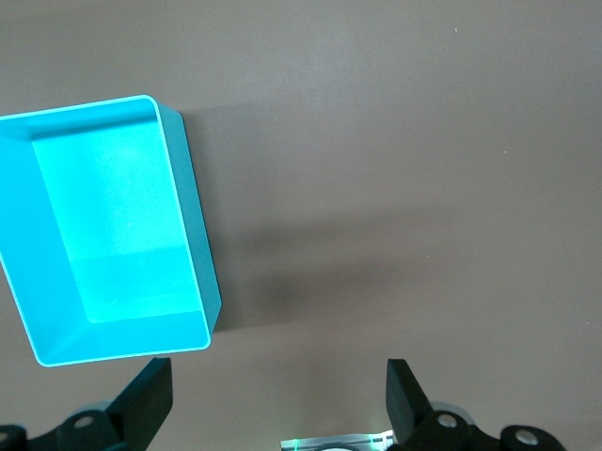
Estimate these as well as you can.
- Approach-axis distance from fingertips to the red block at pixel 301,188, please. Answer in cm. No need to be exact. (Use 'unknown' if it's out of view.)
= unknown
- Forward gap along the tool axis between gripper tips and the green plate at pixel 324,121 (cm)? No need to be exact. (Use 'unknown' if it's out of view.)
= unknown
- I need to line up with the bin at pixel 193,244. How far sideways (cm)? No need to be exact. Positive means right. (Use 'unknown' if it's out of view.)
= -13
